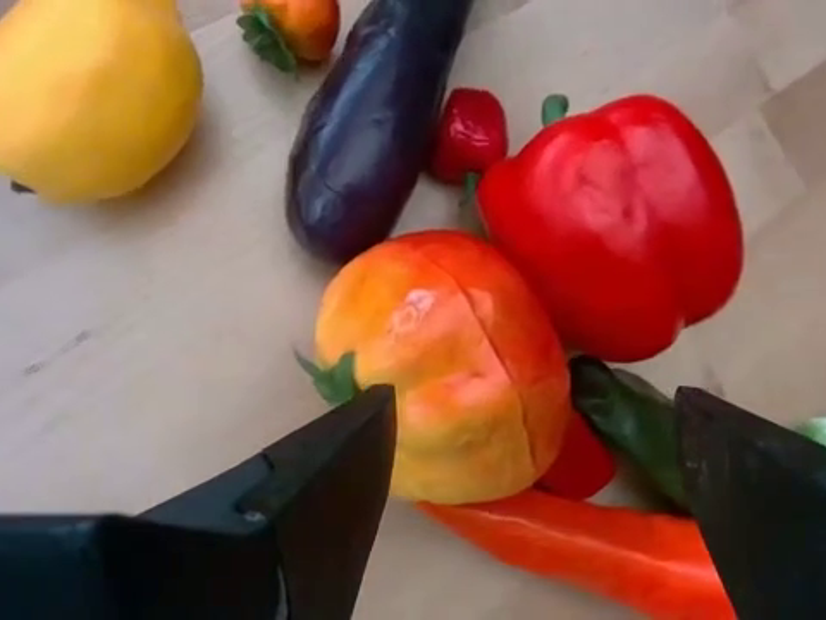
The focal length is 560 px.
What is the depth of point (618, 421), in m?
0.195
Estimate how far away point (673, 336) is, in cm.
17.0
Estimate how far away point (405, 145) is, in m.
0.170
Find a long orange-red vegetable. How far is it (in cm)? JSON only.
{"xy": [599, 551], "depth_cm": 18.6}
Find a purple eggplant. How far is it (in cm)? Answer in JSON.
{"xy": [367, 128], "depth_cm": 16.5}
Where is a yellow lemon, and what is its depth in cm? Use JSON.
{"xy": [85, 93], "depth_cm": 14.0}
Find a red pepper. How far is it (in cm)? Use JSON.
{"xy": [616, 214], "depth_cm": 15.4}
